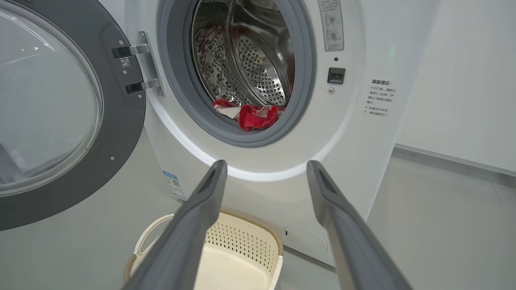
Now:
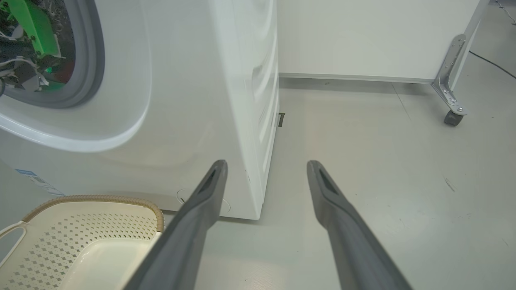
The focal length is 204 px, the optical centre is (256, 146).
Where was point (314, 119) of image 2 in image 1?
[400, 189]
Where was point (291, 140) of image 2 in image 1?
[377, 204]
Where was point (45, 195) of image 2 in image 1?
[166, 195]
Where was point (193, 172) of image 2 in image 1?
[316, 214]
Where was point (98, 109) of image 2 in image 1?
[266, 152]
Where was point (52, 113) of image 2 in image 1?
[227, 146]
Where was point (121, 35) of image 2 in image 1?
[320, 119]
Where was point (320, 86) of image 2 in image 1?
[406, 158]
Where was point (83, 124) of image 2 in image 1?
[247, 158]
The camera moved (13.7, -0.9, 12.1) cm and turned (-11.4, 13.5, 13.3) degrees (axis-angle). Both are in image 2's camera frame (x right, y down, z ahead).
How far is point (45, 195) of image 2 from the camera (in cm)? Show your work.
In image 1: (166, 195)
Lens distortion: too large to triangulate
Depth ≈ 53.8 cm
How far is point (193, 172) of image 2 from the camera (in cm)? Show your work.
In image 1: (316, 214)
Lens distortion: small
Corrected for the turn = (316, 214) rotated by (11.4, -13.5, -13.3) degrees = (274, 161)
Shift in x = 274 − 193 = 81 px
Pixels from centre = 274 − 256 = 18 px
Depth = (focal length × move right − pixels from centre × move ahead) / shift = (204 × 13.7 − 18 × 12.1) / 81 = (2794.8 − 217.8) / 81 = 2577 / 81 = 31.8 cm
